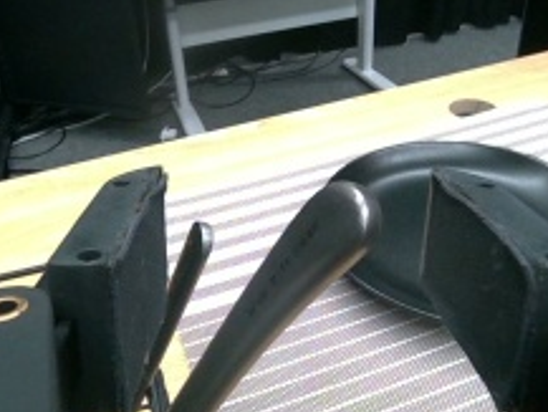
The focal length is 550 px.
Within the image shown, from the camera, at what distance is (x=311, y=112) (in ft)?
2.005

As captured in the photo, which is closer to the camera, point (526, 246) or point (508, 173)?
point (526, 246)

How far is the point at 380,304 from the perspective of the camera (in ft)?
1.249

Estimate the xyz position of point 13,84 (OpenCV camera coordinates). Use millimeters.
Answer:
(-914, -425, 1856)

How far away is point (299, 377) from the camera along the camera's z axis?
1.107 ft

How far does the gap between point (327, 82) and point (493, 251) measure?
2119 mm

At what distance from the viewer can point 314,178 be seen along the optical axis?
506mm

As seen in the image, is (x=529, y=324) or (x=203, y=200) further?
(x=203, y=200)

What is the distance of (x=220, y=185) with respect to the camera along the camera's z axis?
0.504 metres

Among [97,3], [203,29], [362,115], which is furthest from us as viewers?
[203,29]

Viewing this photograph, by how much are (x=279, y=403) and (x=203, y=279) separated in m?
0.116

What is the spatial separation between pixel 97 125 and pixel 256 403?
1.795 metres

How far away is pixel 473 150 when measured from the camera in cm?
48.1

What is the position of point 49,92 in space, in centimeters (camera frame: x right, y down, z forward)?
(-77.4, -39.1, 182.8)

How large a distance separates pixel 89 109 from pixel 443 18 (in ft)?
5.210

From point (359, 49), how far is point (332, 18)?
6.64 inches

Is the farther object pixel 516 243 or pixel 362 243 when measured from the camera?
pixel 362 243

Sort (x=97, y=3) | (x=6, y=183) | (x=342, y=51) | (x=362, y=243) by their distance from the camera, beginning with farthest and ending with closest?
(x=342, y=51), (x=97, y=3), (x=6, y=183), (x=362, y=243)

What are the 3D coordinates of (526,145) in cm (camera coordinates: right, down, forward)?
(24.0, -5.8, 53.2)

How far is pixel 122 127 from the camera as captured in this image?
191.9 cm

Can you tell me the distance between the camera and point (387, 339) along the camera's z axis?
0.358 meters

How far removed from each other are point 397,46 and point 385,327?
7.386 ft

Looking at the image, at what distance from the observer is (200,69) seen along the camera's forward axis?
7.309 feet
